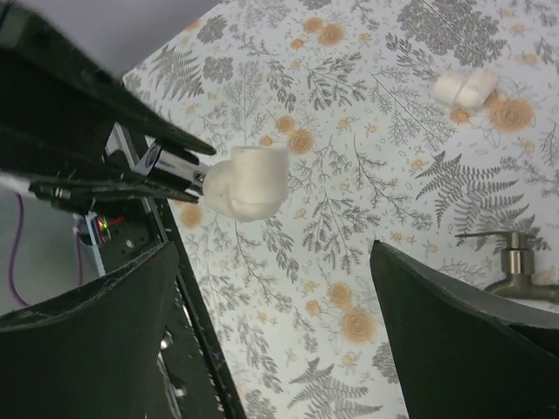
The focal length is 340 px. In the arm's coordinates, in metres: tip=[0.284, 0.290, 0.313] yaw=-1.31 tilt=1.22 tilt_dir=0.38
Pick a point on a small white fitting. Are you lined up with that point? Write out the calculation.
Small white fitting: pixel (452, 89)
Going straight down, the gripper lands at: (354, 295)
Offset right in the picture ~ 0.143 m
Offset up in the picture ~ 0.233 m
Picture right, in the arm's axes = (cos(yaw), sin(yaw)) = (cos(-1.31), sin(-1.31)) = (0.258, -0.966)
Picture up, in the arm's axes = (-sin(yaw), cos(yaw)) = (0.966, 0.258)
Move = offset right * picture right + offset up * picture up = 0.143 * (0.258, -0.966) + 0.233 * (0.966, 0.258) = (0.262, -0.078) m
Target = tip + move = (0.284, 0.290) + (0.262, -0.078) = (0.546, 0.212) m
Length of the move = sqrt(0.262**2 + (-0.078)**2) = 0.273 m
Lined up (within 0.02 m)? 0.273 >= 0.02, so no
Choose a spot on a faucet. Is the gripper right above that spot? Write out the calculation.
Faucet: pixel (517, 255)
Going straight down, the gripper lands at: (354, 295)
Offset right in the picture ~ 0.173 m
Offset up in the picture ~ 0.030 m
Picture right, in the arm's axes = (cos(yaw), sin(yaw)) = (cos(-1.31), sin(-1.31)) = (0.258, -0.966)
Picture up, in the arm's axes = (-sin(yaw), cos(yaw)) = (0.966, 0.258)
Move = offset right * picture right + offset up * picture up = 0.173 * (0.258, -0.966) + 0.030 * (0.966, 0.258) = (0.074, -0.159) m
Target = tip + move = (0.284, 0.290) + (0.074, -0.159) = (0.358, 0.131) m
Length of the move = sqrt(0.074**2 + (-0.159)**2) = 0.175 m
Lined up (within 0.02 m)? 0.175 >= 0.02, so no
